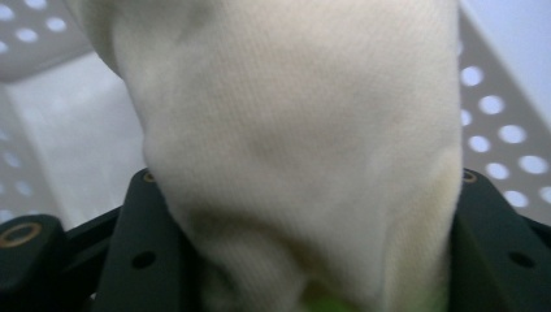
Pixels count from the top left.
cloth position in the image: (293, 130)
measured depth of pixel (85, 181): 15.5 centimetres.
